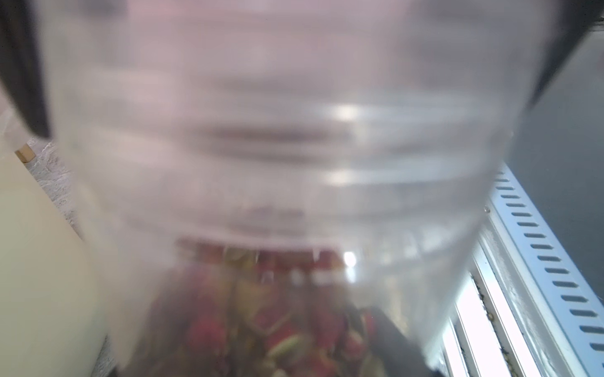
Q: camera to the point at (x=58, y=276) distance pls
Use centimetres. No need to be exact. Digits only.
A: 17
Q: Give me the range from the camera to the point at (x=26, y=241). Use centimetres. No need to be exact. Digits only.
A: 14
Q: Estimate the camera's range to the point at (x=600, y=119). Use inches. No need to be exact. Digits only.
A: 16
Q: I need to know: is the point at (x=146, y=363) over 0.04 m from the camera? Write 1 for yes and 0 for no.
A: 1
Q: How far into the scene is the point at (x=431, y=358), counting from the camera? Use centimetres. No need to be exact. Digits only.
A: 23
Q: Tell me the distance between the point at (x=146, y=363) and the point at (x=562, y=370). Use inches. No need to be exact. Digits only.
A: 11
